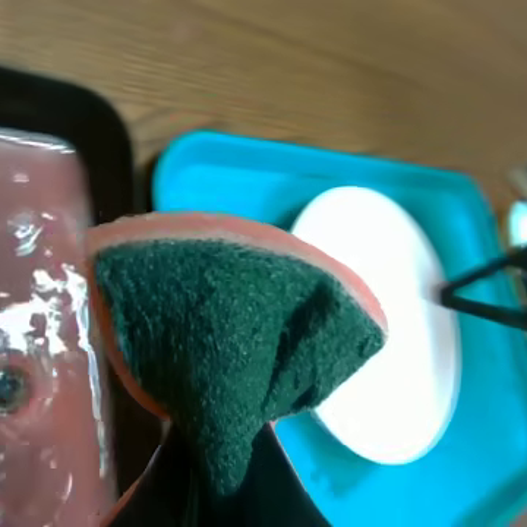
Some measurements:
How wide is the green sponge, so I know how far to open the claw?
The span of the green sponge from edge to edge is 3.4 centimetres.

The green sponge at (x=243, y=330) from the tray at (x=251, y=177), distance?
The direct distance between the green sponge at (x=243, y=330) and the tray at (x=251, y=177) works out to 24.7 centimetres.

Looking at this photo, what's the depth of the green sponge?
The z-distance from the camera to the green sponge is 7.7 centimetres.

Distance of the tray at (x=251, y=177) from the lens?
The tray at (x=251, y=177) lies at roughly 31.4 centimetres from the camera.

